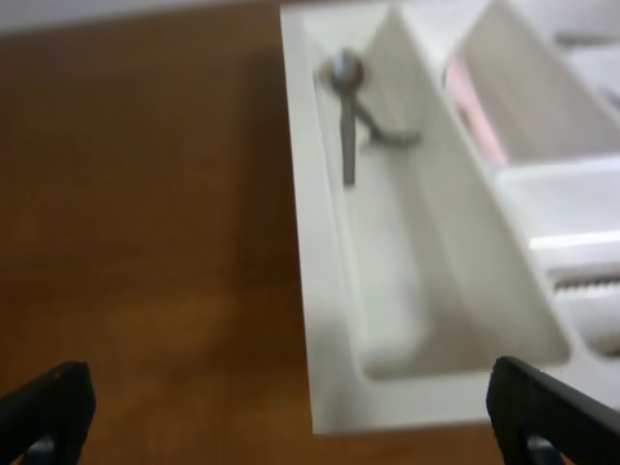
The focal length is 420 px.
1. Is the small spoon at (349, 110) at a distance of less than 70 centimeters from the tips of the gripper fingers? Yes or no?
yes
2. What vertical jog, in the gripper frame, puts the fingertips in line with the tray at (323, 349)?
3.3 centimeters down
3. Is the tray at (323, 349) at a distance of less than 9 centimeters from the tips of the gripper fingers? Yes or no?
yes
